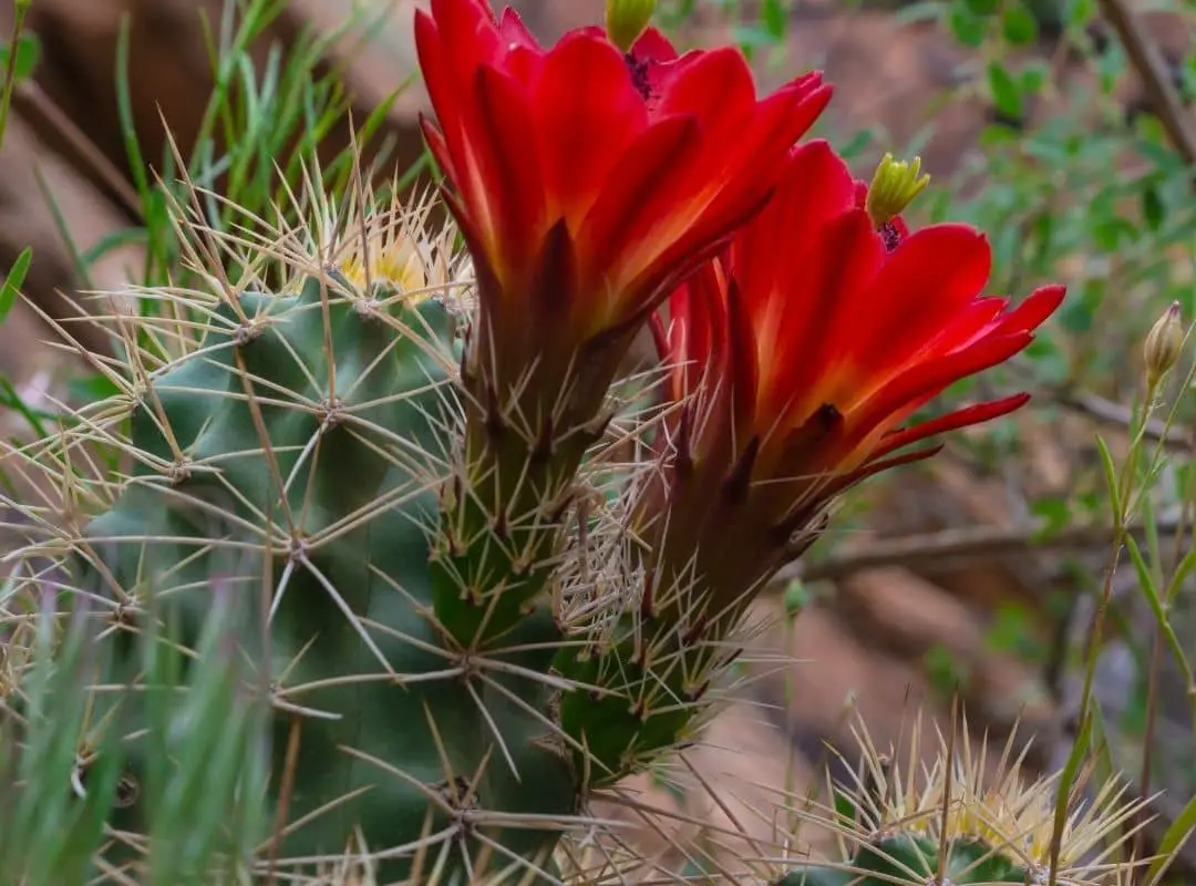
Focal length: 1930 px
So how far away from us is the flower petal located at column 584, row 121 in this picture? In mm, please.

190

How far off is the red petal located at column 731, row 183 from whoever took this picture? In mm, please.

194

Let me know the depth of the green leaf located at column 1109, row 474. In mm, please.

210

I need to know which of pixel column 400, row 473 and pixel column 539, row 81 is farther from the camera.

pixel column 400, row 473

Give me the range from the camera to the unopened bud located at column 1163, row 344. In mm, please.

218

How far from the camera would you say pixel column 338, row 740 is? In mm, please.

211

